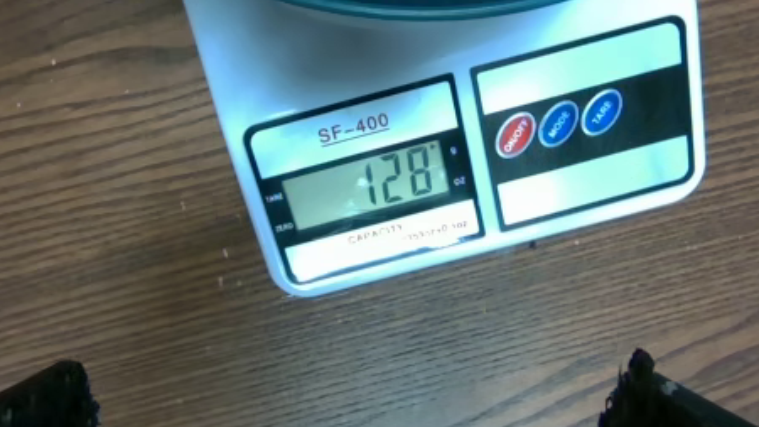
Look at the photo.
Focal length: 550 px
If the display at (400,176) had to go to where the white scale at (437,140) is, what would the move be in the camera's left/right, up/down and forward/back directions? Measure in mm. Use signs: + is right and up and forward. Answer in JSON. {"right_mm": 12, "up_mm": 11, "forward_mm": -3}
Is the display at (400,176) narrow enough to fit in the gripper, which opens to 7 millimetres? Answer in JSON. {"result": false}
